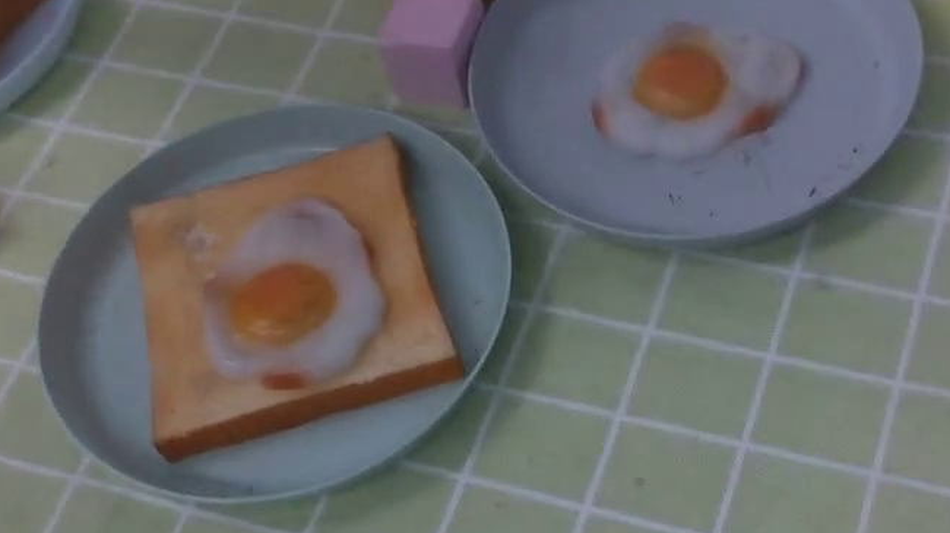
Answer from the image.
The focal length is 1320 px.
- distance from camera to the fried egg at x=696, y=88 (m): 0.552
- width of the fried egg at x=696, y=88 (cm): 8.1
